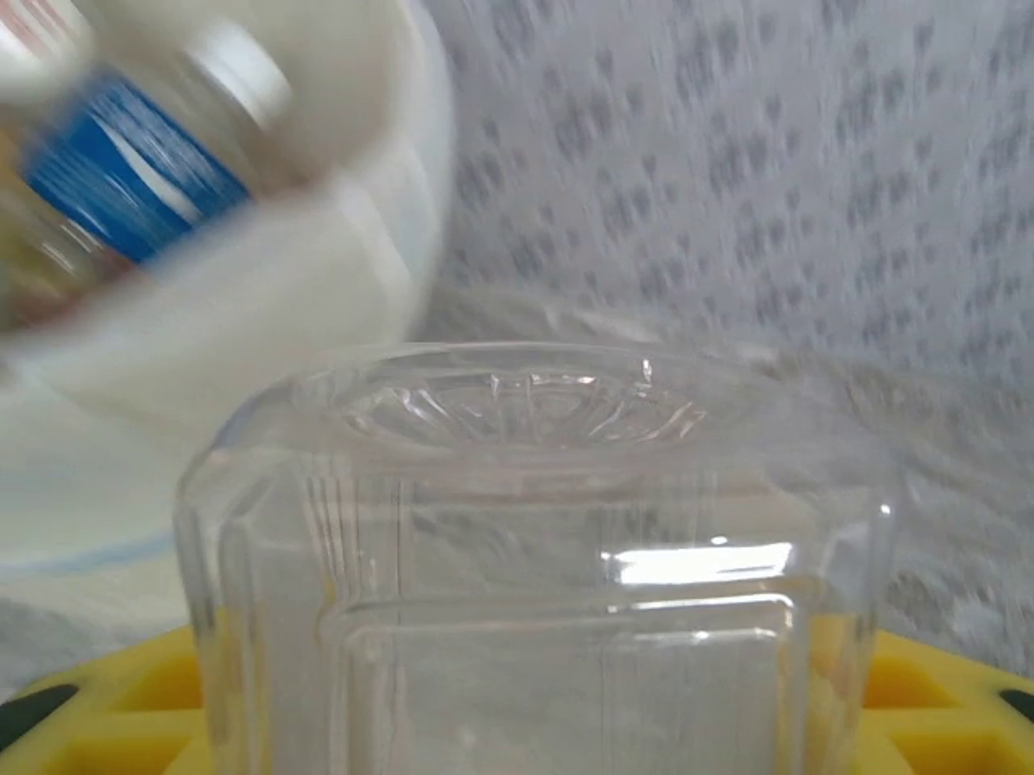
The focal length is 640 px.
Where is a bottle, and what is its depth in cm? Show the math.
Location: (152, 154)
Edges: (80, 89), (177, 239)
Span in pixels = √((177 - 80)² + (239 - 89)²) = 179 px
Actual span ≈ 6.2 cm
Distance from the camera = focal length · actual span / span in pixels = 640 · 6.2 / 179 = 22.2 cm
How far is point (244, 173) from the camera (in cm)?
24.3
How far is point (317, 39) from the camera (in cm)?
26.1
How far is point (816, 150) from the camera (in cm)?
43.8
